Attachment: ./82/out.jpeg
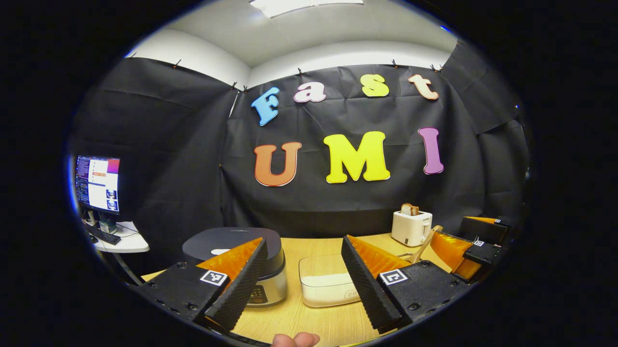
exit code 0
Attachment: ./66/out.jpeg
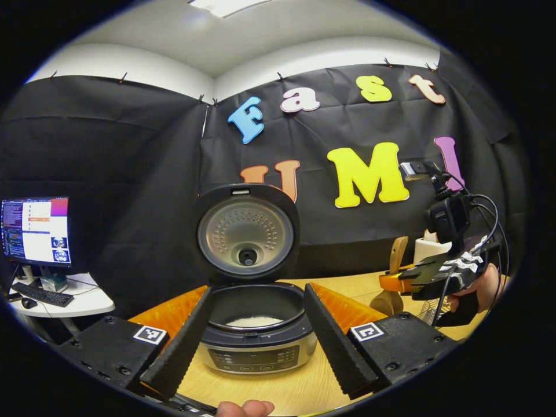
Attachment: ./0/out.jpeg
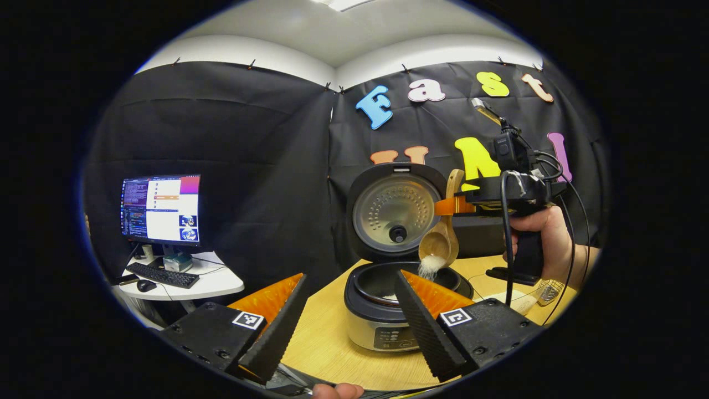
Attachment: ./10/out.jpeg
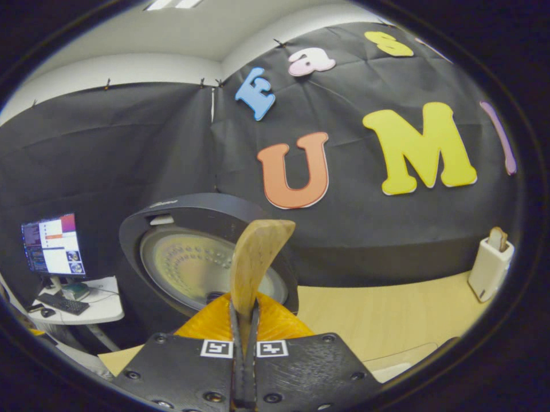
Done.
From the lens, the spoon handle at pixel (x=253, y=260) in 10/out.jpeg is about 10 cm away.
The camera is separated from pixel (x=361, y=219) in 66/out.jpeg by 70 cm.
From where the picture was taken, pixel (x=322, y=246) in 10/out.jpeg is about 67 cm away.
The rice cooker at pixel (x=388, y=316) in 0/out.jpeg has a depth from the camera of 18 cm.
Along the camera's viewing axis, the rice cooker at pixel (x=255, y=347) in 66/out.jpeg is 16 cm out.
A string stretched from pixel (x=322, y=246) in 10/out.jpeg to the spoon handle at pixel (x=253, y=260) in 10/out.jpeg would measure 61 cm.
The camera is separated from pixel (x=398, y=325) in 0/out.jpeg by 17 cm.
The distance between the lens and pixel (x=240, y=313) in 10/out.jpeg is 10 cm.
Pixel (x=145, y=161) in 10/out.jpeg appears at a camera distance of 79 cm.
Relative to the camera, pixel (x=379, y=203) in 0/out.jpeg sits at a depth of 35 cm.
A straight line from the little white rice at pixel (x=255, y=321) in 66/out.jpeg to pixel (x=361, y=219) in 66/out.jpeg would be 58 cm long.
